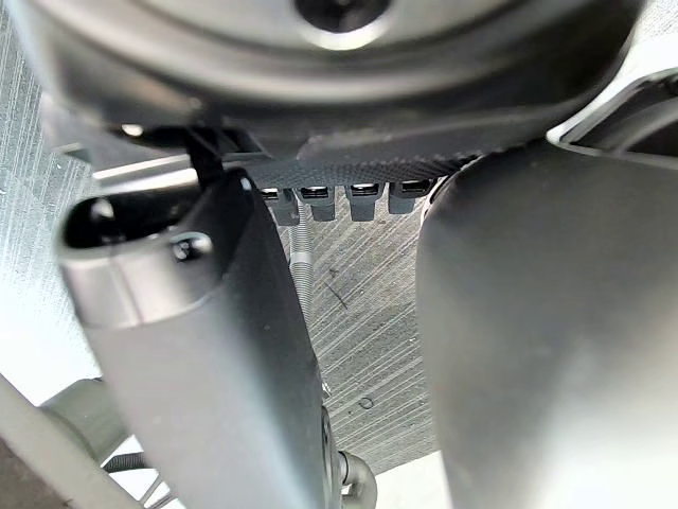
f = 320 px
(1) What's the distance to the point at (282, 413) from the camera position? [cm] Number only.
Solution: 6.2
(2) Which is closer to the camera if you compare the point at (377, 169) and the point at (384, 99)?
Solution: point at (384, 99)
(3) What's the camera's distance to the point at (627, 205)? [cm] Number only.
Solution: 4.8
